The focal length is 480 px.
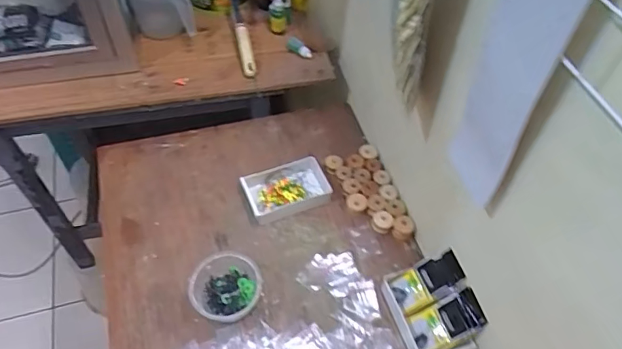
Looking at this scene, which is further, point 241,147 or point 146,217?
point 241,147

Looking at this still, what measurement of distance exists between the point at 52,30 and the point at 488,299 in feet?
2.806

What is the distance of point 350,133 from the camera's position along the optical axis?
96.5 centimetres

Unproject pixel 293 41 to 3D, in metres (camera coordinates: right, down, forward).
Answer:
(-0.035, -0.270, 0.981)

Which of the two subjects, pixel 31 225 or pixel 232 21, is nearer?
pixel 232 21

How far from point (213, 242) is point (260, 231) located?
0.081 metres

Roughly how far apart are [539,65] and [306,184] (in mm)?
524

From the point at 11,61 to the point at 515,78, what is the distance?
2.670 feet

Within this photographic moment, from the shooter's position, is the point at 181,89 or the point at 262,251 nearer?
the point at 262,251

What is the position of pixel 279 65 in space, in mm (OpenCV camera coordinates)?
(-63, -215, 957)

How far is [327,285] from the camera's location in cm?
75.9

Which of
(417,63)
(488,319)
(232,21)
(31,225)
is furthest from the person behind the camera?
(31,225)

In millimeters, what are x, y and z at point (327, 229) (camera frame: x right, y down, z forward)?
(27, 93, 827)

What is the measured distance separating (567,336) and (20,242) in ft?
5.211

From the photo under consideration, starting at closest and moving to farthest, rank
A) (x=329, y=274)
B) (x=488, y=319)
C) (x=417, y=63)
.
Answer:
(x=417, y=63) → (x=488, y=319) → (x=329, y=274)

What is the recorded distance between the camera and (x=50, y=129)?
3.006 ft

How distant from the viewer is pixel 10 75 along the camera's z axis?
0.846 meters

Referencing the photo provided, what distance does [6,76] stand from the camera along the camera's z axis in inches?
33.26

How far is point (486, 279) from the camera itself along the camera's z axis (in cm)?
66.1

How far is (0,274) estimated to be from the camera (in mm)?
1518

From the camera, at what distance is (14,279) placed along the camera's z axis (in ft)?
4.939

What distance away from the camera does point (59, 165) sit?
5.088ft

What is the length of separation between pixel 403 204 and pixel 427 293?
17.5 cm
